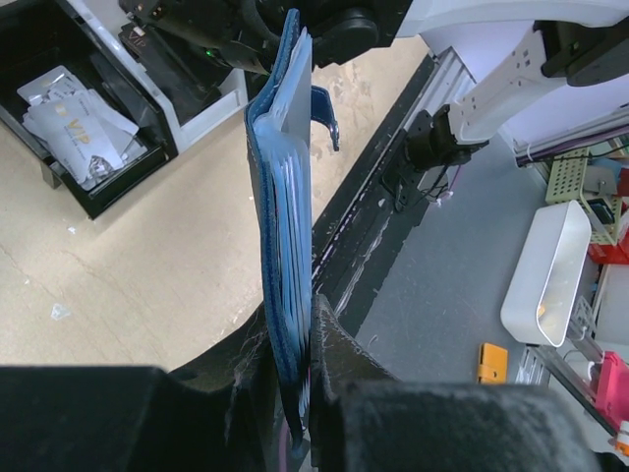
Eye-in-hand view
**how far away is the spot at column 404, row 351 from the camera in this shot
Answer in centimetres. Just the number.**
61.9

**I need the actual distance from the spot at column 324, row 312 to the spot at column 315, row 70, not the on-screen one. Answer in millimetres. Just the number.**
569

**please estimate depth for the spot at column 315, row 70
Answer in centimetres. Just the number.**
61.1

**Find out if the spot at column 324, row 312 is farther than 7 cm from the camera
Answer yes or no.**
Yes

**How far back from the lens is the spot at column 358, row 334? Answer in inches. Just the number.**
22.6

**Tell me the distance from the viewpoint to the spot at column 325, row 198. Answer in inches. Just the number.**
23.1

